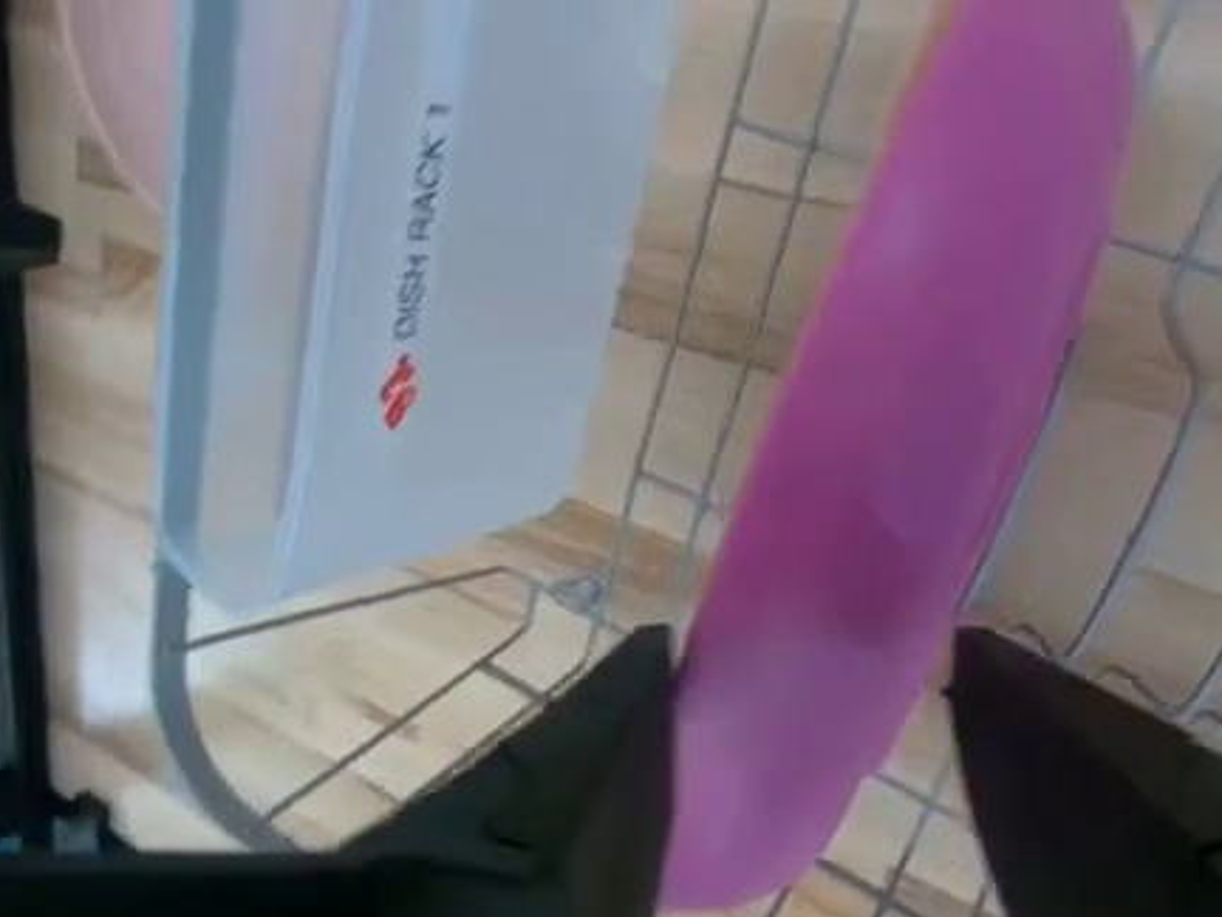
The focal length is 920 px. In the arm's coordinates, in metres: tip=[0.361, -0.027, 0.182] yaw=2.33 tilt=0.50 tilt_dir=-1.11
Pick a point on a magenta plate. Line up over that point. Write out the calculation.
Magenta plate: at (909, 454)
Going straight down, the gripper lands at: (852, 648)
Gap right in the picture ≈ 0.004 m
Gap up in the picture ≈ 0.025 m
Picture right, in the arm's axes = (cos(yaw), sin(yaw)) = (cos(2.33), sin(2.33)) = (-0.688, 0.725)
Picture up, in the arm's axes = (-sin(yaw), cos(yaw)) = (-0.725, -0.688)
Move = gap right × picture right + gap up × picture up = 0.004 × (-0.688, 0.725) + 0.025 × (-0.725, -0.688) = (-0.021, -0.014) m
New position = tip + move = (0.361, -0.027) + (-0.021, -0.014) = (0.340, -0.041) m
Length of the move = √((-0.021)² + (-0.014)²) = 0.025 m
Lined up before moving (within 0.02 m)? 0.025 ≥ 0.02, so no
